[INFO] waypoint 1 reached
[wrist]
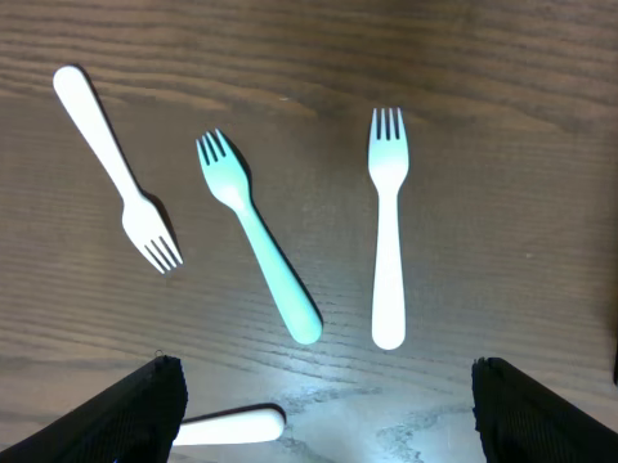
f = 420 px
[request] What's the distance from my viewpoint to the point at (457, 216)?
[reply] 27.5 cm.
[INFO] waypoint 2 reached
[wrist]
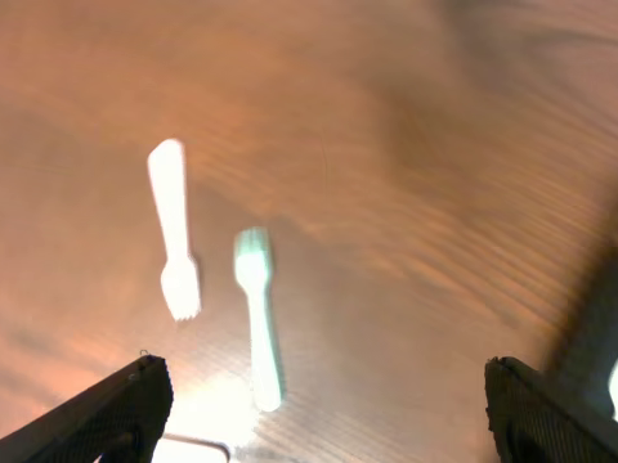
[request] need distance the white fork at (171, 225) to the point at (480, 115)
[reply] I'd say 30.4 cm.
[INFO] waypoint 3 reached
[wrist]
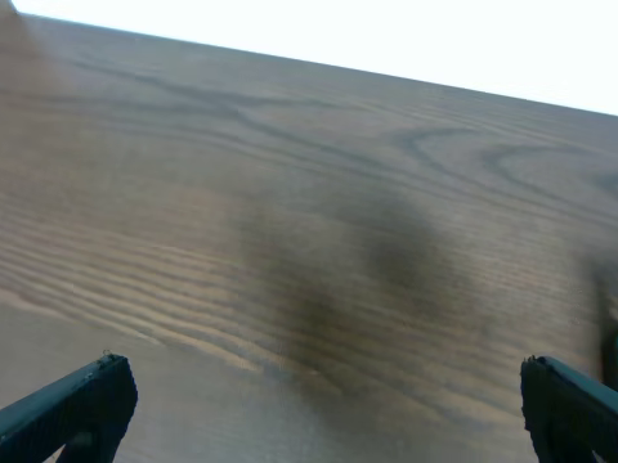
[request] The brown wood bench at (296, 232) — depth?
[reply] Estimated at 36.5 cm.
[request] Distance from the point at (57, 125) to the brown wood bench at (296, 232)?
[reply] Roughly 28.2 cm in a straight line.
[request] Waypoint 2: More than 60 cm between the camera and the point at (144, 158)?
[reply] No
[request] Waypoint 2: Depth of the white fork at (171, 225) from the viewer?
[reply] Roughly 39.0 cm.
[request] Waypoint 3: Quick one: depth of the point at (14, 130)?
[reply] That's 43.4 cm.
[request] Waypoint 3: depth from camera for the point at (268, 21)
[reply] 45.8 cm from the camera.
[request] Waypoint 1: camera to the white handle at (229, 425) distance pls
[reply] It's about 29.1 cm away.
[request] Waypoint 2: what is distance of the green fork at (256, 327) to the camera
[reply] Estimated at 37.6 cm.
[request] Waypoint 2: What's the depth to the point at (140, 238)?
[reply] Its depth is about 39.2 cm.
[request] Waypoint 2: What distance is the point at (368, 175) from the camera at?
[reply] It's 38.3 cm away.
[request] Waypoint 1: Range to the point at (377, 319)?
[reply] The depth is 27.6 cm.
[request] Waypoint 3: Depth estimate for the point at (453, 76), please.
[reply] That's 45.4 cm.
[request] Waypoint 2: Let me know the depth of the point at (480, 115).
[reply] 38.1 cm.
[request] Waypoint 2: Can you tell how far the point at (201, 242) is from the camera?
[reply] Approximately 38.8 cm.
